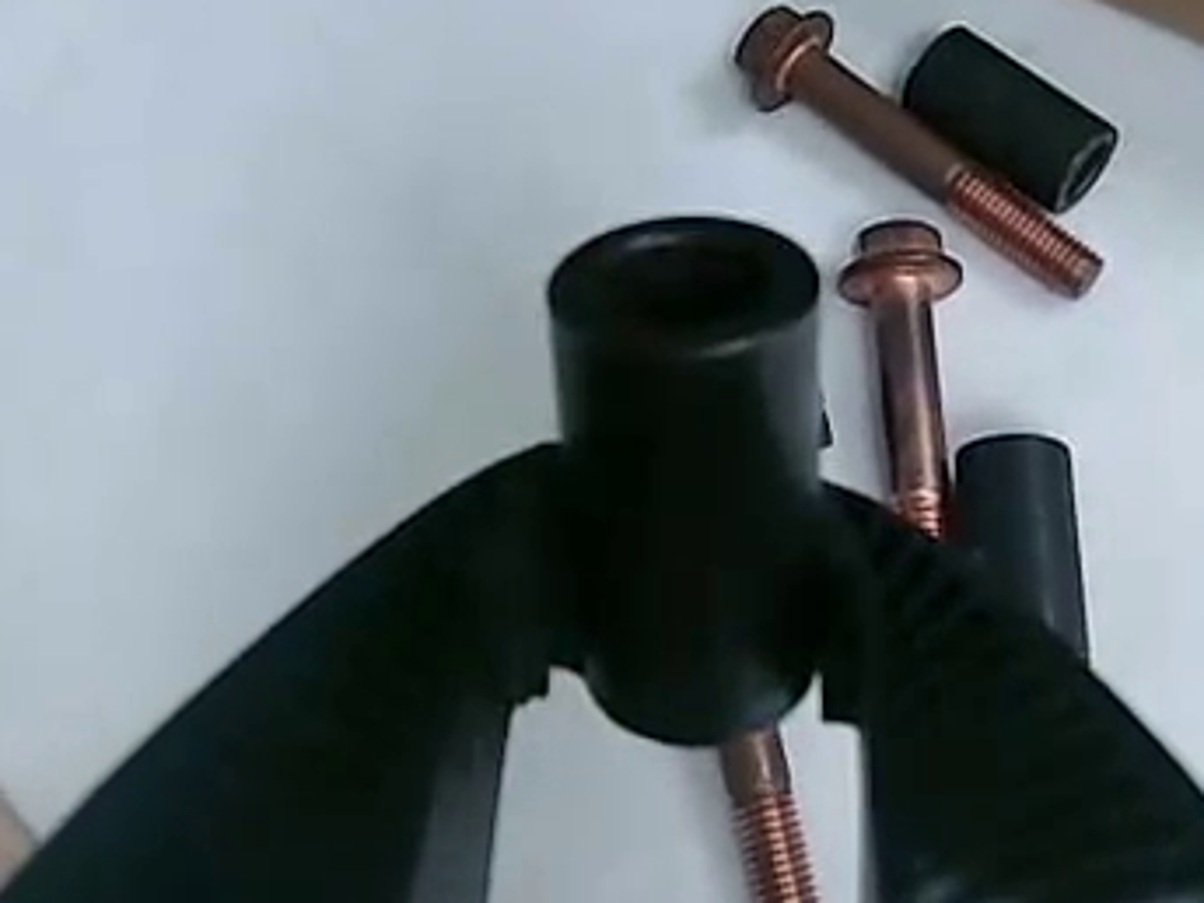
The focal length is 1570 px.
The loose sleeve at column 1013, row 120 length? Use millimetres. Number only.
38
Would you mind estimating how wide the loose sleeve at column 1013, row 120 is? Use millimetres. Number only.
18
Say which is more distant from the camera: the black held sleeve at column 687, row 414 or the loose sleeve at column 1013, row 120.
loose sleeve
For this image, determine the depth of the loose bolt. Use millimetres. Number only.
275
